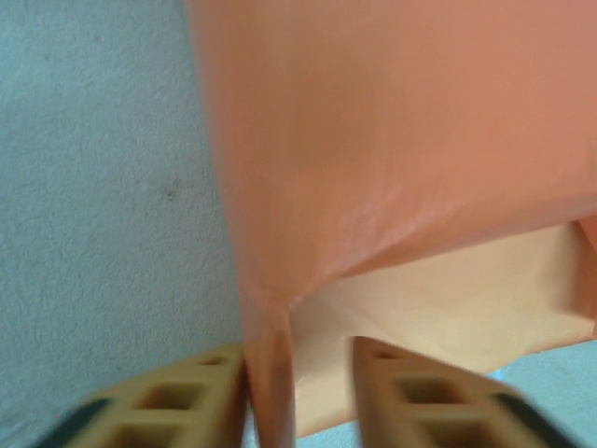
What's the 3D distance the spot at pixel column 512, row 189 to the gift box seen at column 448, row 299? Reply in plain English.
Roughly 4.5 cm in a straight line.
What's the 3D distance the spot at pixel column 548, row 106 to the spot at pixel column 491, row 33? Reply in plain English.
Roughly 3.5 cm in a straight line.
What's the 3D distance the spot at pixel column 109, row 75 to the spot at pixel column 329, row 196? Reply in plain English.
Roughly 6.7 cm in a straight line.
